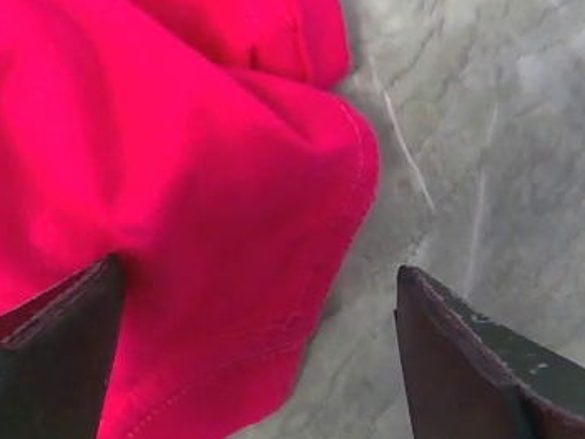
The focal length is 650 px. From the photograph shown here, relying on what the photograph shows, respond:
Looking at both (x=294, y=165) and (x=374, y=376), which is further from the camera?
(x=374, y=376)

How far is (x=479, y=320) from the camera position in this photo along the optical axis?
0.108 metres

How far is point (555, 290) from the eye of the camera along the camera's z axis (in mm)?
162

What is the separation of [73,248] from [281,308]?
5.0cm

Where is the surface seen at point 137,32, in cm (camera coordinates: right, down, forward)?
(-3.3, -4.0, 13.7)

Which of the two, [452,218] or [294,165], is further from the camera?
[452,218]

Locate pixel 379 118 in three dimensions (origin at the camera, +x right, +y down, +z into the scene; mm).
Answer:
(21, -25, 158)

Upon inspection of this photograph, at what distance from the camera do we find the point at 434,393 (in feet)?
0.366

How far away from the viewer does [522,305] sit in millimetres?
163

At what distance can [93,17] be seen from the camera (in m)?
0.138

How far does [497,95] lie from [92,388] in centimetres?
11.2

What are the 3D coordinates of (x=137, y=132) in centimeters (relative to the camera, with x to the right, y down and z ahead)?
(-3.3, -1.9, 13.8)

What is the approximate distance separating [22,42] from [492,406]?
0.119m

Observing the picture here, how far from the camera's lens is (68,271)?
0.499 ft

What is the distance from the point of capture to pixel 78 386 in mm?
119

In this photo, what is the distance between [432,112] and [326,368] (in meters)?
0.070

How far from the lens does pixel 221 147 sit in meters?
0.134

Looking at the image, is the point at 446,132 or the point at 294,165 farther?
the point at 446,132

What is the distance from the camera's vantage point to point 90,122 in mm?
140

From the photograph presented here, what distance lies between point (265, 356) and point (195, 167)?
54 millimetres

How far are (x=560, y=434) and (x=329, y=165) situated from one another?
86 mm
